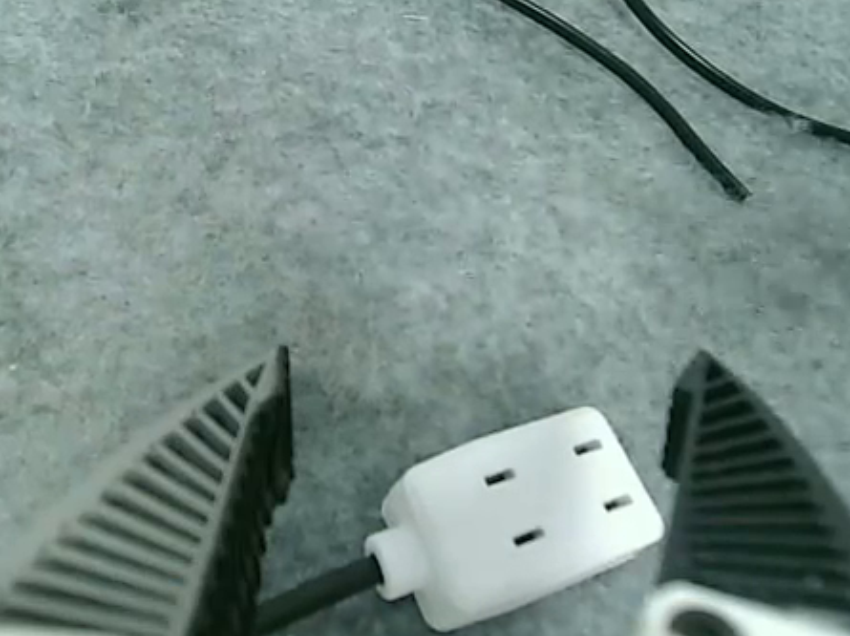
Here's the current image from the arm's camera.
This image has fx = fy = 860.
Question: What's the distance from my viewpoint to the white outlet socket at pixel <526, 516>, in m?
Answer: About 0.166m

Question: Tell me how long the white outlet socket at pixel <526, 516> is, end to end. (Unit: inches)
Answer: About 2.2in

